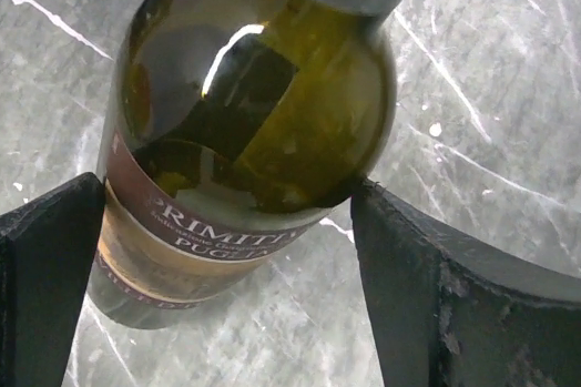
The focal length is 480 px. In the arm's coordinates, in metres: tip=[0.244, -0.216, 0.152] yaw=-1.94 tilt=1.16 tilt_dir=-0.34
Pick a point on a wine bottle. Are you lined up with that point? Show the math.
Wine bottle: at (252, 111)
Going straight down, the gripper lands at: (226, 186)
Error right in the image ≈ 0.011 m
Error up in the image ≈ 0.007 m
Image right, in the arm's axes = (cos(yaw), sin(yaw)) = (cos(-1.94), sin(-1.94)) = (-0.361, -0.933)
Image up, in the arm's axes = (-sin(yaw), cos(yaw)) = (0.933, -0.361)
Move = error right × image right + error up × image up = 0.011 × (-0.361, -0.933) + 0.007 × (0.933, -0.361) = (0.003, -0.013) m
Target = tip + move = (0.244, -0.216) + (0.003, -0.013) = (0.247, -0.229) m
Distance to move = √(0.003² + (-0.013)²) = 0.013 m
Lined up (within 0.02 m)? 0.013 < 0.02, so yes
